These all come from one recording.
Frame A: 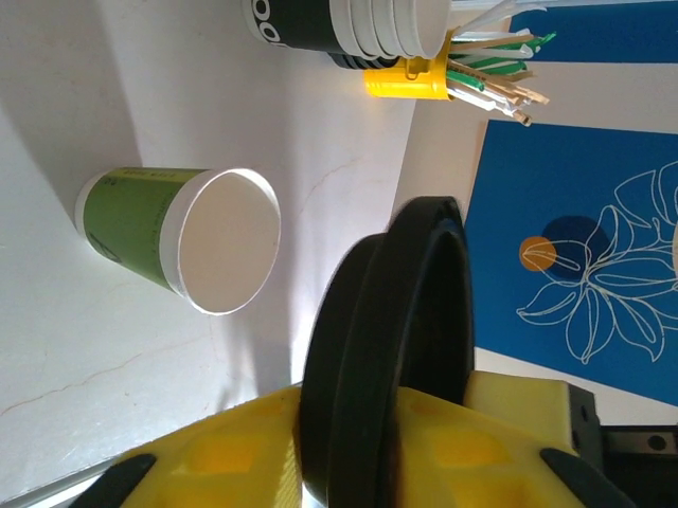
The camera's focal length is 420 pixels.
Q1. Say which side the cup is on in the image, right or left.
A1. Left.

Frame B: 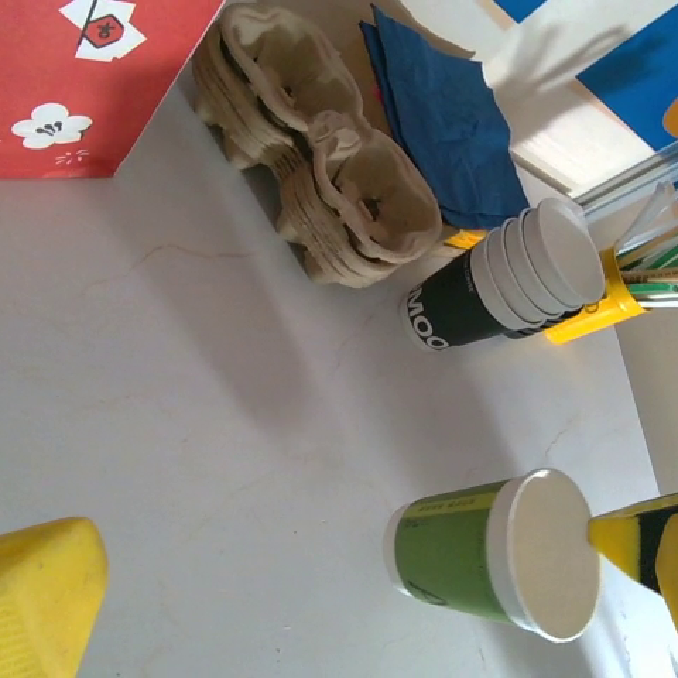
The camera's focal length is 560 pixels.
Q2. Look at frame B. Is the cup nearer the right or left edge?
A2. Right.

